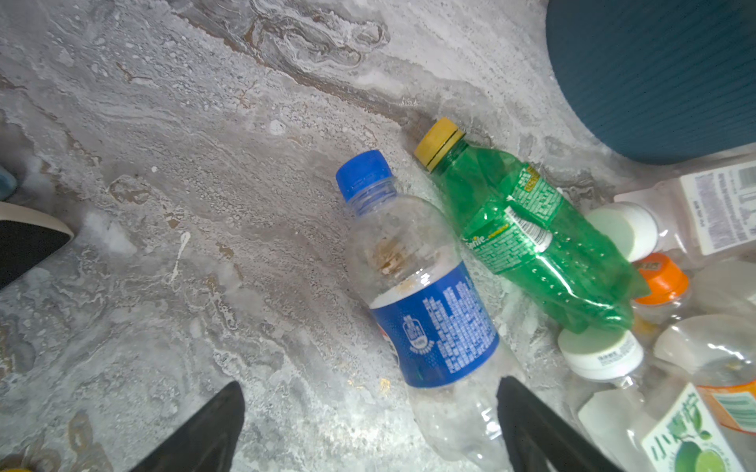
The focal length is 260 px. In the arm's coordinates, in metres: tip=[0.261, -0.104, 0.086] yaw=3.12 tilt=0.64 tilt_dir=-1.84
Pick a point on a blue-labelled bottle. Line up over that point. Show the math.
Blue-labelled bottle: at (434, 327)
Spot straight below the gripper: (346, 348)
Gap right in the picture ≈ 0.036 m
Gap up in the picture ≈ 0.019 m
Picture right, in the arm's axes = (cos(yaw), sin(yaw)) = (cos(3.12), sin(3.12)) = (-1.000, 0.022)
Picture up, in the arm's axes = (-sin(yaw), cos(yaw)) = (-0.022, -1.000)
Move = gap right × picture right + gap up × picture up = 0.036 × (-1.000, 0.022) + 0.019 × (-0.022, -1.000) = (-0.036, -0.018) m
New position = tip + move = (0.261, -0.104) + (-0.036, -0.018) = (0.225, -0.122) m
Length of the move = √((-0.036)² + (-0.018)²) = 0.040 m
Lined up before moving (within 0.02 m)? 0.040 ≥ 0.02, so no
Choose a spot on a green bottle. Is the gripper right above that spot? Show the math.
Green bottle: at (532, 244)
Spot straight below the gripper: (346, 348)
Gap right in the picture ≈ 0.100 m
Gap up in the picture ≈ 0.058 m
Picture right, in the arm's axes = (cos(yaw), sin(yaw)) = (cos(3.12), sin(3.12)) = (-1.000, 0.022)
Picture up, in the arm's axes = (-sin(yaw), cos(yaw)) = (-0.022, -1.000)
Move = gap right × picture right + gap up × picture up = 0.100 × (-1.000, 0.022) + 0.058 × (-0.022, -1.000) = (-0.101, -0.056) m
New position = tip + move = (0.261, -0.104) + (-0.101, -0.056) = (0.160, -0.160) m
Length of the move = √((-0.101)² + (-0.056)²) = 0.115 m
Lined up (within 0.02 m)? 0.115 ≥ 0.02, so no
